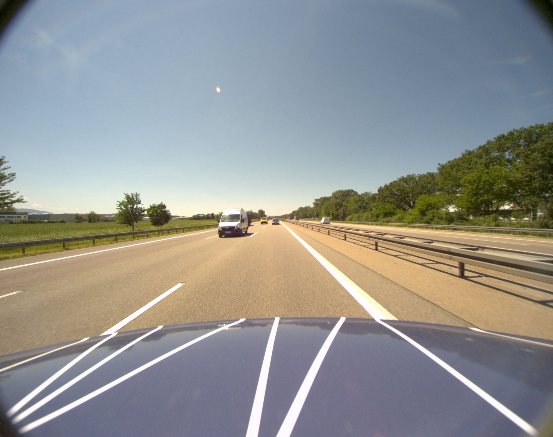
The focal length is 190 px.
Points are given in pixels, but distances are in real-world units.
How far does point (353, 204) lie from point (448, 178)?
114ft

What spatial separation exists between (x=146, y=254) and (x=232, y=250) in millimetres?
4509

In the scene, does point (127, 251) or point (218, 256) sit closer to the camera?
point (218, 256)

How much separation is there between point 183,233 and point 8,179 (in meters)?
14.9

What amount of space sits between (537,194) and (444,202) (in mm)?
13702

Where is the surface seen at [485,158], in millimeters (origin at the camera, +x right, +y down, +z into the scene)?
(34747, -10338, 32478)

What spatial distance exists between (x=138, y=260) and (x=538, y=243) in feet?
82.3

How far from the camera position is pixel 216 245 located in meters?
12.5

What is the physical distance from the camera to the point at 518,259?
757 centimetres

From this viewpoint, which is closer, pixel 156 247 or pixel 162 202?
pixel 156 247

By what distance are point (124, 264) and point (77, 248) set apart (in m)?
9.63

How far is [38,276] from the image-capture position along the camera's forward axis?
6.59m

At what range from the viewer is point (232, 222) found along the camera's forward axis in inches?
688

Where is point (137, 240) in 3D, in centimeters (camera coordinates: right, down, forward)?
(-1290, 183, 1788)

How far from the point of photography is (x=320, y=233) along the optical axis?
62.7 ft

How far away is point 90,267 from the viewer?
24.9ft

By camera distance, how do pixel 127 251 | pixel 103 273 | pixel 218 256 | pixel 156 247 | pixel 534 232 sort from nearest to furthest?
pixel 103 273
pixel 218 256
pixel 127 251
pixel 156 247
pixel 534 232

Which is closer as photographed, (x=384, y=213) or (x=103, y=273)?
(x=103, y=273)

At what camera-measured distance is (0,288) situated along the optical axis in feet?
17.7

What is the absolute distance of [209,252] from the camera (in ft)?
33.5

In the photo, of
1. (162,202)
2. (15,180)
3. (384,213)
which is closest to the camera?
(15,180)

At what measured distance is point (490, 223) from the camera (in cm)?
2517

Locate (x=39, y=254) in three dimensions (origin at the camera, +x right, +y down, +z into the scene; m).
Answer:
(-13.61, 1.93, 11.08)
